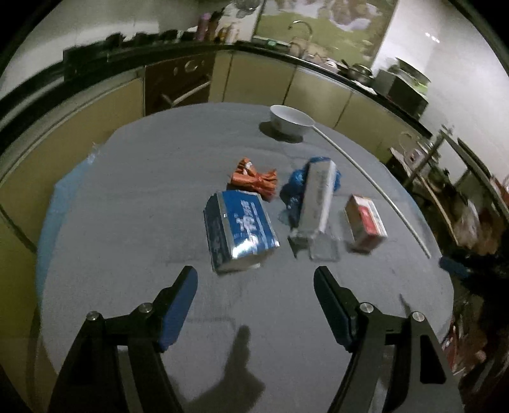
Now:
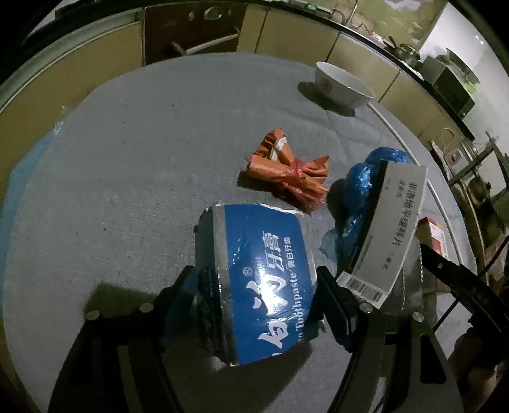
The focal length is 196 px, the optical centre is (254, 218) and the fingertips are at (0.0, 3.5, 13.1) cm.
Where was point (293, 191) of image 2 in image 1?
[257, 189]
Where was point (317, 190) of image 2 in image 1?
[271, 186]
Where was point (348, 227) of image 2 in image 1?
[291, 203]
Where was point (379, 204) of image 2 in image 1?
[307, 187]
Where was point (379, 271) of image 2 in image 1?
[311, 221]
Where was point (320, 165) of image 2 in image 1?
[271, 174]
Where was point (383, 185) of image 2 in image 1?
[308, 177]
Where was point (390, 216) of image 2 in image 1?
[312, 191]
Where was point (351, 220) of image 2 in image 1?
[292, 199]
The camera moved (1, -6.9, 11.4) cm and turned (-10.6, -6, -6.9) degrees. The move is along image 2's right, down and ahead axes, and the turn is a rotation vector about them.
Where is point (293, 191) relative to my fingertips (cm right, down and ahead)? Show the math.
In image 1: (257, 189)
Lens distortion: small
Without the rotation = (257, 189) rotated by (10.6, 6, 6.9) degrees = (284, 152)
Parallax in y = 152 - 191 = -39 px
Pixels from centre = 152 - 218 = -66 px
Depth = (focal length * move down - pixels from centre * move ahead) / parallax = (196 * (-6.9) - (-66) * 11.4) / (-39) = (-1352.4 - (-752.4)) / (-39) = -600 / (-39) = 15.4 cm
Right of the camera = (x - centre x) * depth / focal length = (293 - 254) * 15.4 / 196 = 3.1 cm
Down from the camera = (y - centre y) * depth / focal length = (191 - 218) * 15.4 / 196 = -2.1 cm
From the fingertips = (right, down, depth) - fingertips = (3.1, -2.1, 15.4) - (0.0, 3.5, 13.1) = (3.1, -5.6, 2.3) cm
If I closed now, would that point be between the fingertips? no
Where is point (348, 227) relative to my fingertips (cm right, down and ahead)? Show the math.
In image 1: (291, 203)
Lens distortion: small
Without the rotation = (291, 203) rotated by (10.6, 6, 6.9) degrees = (318, 171)
Parallax in y = 171 - 227 = -56 px
Pixels from centre = 171 - 218 = -47 px
Depth = (focal length * move down - pixels from centre * move ahead) / parallax = (196 * (-6.9) - (-47) * 11.4) / (-56) = (-1352.4 - (-535.8)) / (-56) = -816.6 / (-56) = 14.6 cm
Right of the camera: about 7.8 cm
Down from the camera: about 0.8 cm
From the fingertips = (right, down, depth) - fingertips = (7.8, 0.8, 14.6) - (0.0, 3.5, 13.1) = (7.8, -2.7, 1.5) cm
If I closed now, would that point be between the fingertips? no
